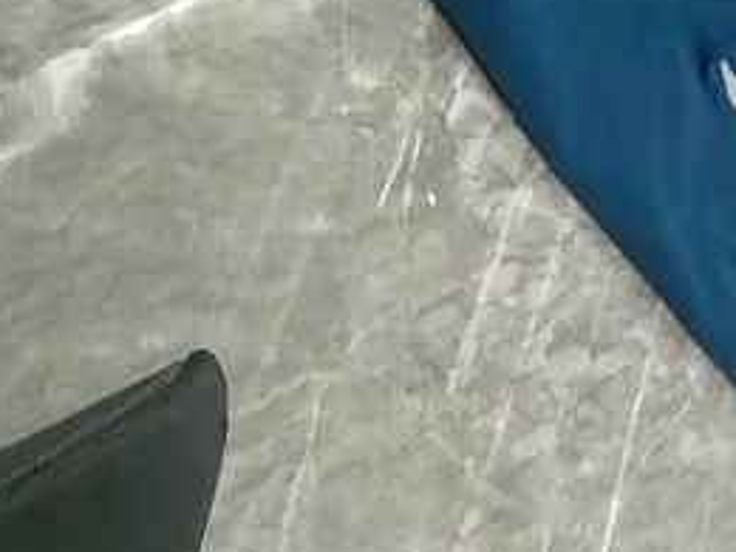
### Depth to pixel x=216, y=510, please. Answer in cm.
28.3 cm

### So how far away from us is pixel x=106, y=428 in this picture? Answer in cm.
12.3 cm

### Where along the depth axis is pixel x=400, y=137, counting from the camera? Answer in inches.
13.0 in

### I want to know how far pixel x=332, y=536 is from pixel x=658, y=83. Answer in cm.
21.3 cm

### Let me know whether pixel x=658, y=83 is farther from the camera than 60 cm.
nope

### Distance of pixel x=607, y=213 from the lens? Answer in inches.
15.7 in

